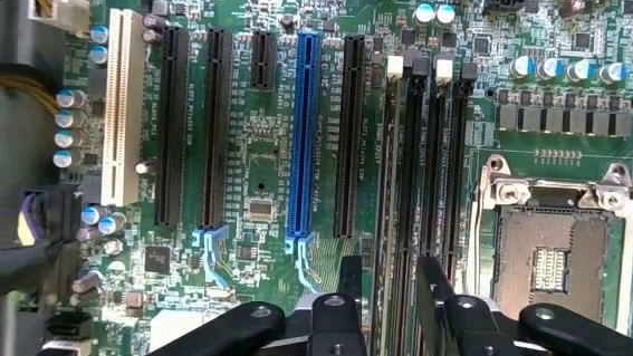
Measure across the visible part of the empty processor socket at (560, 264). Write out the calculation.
Actual size ≈ 4.9 cm
Edge pixels: (498, 259), (603, 269)
Size in the image = √((603 - 498)² + (269 - 259)²) = 105 px
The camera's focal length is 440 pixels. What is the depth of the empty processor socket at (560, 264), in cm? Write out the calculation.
Depth = focal length × actual size / size in the image = 440 × 4.9 / 105 = 20.5 cm
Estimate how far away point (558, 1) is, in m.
0.199
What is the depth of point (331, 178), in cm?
20.3
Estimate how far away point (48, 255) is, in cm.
15.3
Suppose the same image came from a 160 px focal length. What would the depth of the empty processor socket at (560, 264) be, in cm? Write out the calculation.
Depth = focal length × actual size / size in the image = 160 × 4.9 / 105 = 7.5 cm
